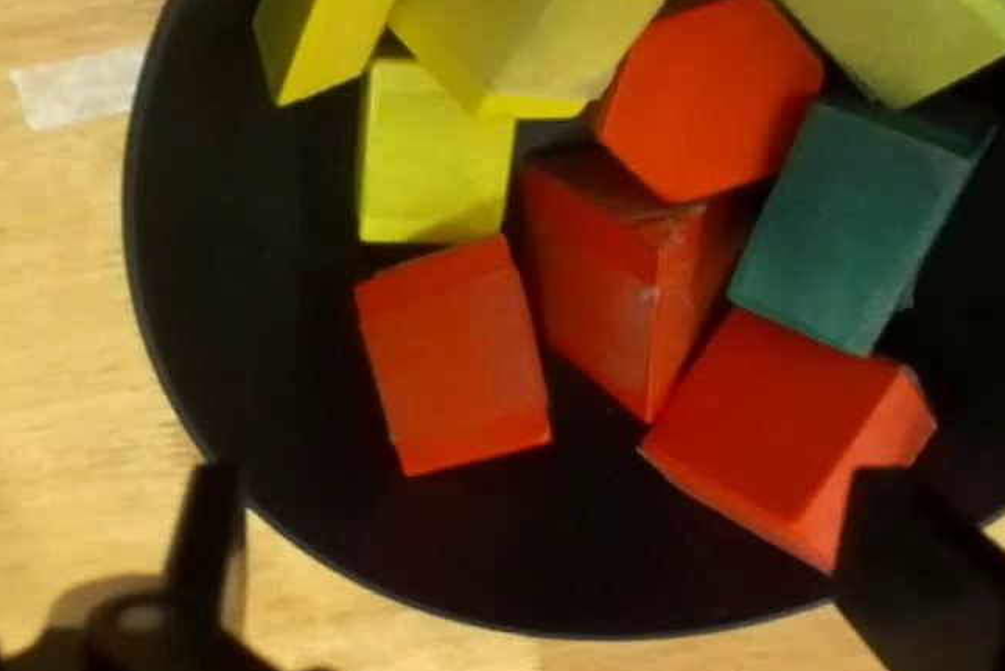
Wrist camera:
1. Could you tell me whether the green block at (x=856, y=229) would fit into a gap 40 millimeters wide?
yes
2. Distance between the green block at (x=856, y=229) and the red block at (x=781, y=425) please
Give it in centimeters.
Just about 3.8 centimeters.
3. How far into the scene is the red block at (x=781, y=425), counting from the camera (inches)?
The camera is 8.4 inches from the red block at (x=781, y=425).
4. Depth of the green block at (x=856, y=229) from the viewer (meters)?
0.200 meters, roughly.
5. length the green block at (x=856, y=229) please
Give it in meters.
It measures roughly 0.042 meters.
